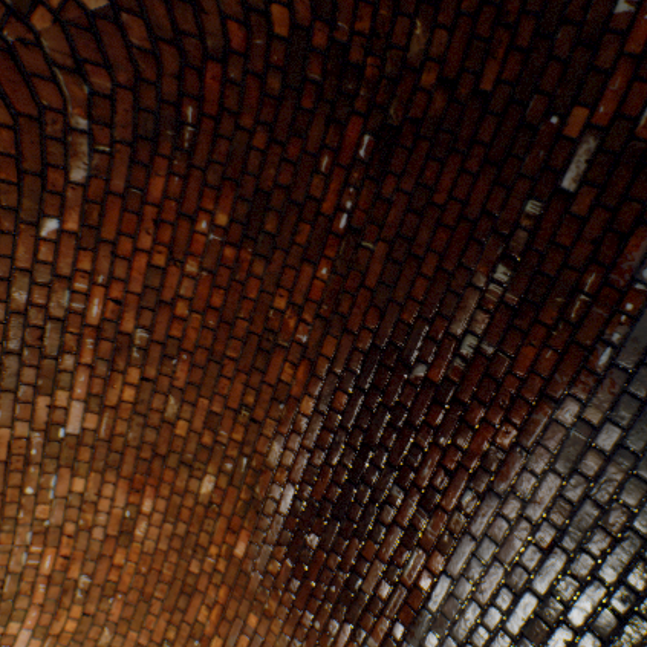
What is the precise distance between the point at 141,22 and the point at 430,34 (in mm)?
1358

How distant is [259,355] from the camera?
3078mm

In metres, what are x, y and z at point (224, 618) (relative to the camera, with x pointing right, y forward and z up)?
(-0.72, 3.76, -2.20)

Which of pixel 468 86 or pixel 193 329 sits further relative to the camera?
pixel 193 329

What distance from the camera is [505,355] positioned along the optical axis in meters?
2.21

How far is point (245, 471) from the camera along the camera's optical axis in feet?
11.0

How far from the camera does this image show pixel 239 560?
140 inches

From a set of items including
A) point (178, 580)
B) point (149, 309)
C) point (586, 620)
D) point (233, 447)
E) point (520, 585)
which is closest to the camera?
point (586, 620)

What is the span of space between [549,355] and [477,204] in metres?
0.79

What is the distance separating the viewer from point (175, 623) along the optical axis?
13.0ft

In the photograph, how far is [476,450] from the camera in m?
2.34

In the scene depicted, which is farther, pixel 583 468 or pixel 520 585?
pixel 520 585

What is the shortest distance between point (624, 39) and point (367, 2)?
1163 mm

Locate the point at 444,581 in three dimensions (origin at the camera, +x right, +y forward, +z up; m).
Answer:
(0.64, 2.50, -1.36)

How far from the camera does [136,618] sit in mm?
4045

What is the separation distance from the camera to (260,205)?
280 centimetres

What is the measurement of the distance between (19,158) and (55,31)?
25.3 inches

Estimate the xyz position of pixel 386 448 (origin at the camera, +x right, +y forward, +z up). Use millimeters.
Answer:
(365, 2734, -709)

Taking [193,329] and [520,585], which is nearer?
[520,585]

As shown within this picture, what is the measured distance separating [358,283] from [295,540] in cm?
178

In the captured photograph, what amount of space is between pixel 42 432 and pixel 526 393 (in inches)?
119

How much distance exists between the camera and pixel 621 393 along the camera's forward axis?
1.85 meters

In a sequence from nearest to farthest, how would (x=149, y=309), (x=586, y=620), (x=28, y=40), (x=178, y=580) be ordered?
(x=586, y=620) → (x=28, y=40) → (x=149, y=309) → (x=178, y=580)
